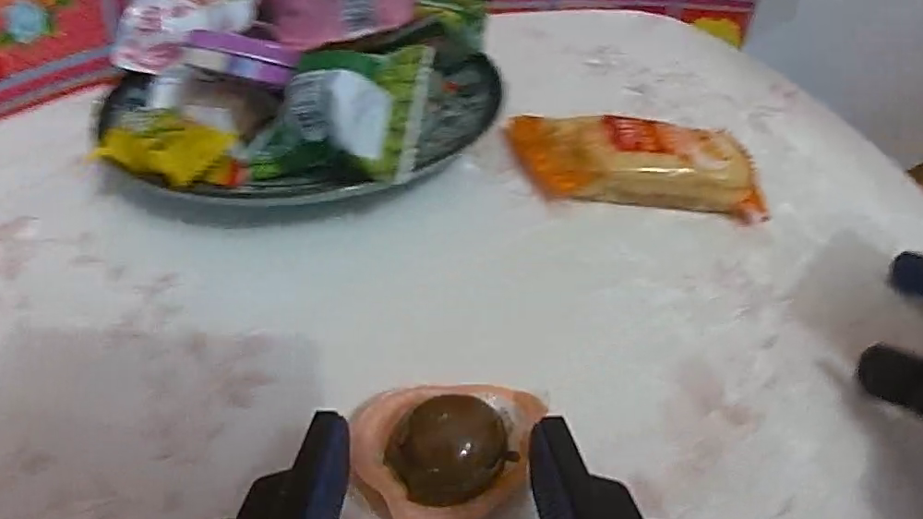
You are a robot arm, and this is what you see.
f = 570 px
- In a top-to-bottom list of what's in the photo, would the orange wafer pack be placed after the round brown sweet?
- No.
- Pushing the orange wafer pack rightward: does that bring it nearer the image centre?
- No.
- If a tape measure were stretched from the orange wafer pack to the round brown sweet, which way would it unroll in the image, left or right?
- Left.
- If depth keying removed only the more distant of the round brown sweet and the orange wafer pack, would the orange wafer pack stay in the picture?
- No.
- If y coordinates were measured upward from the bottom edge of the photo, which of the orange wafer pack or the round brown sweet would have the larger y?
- The orange wafer pack.
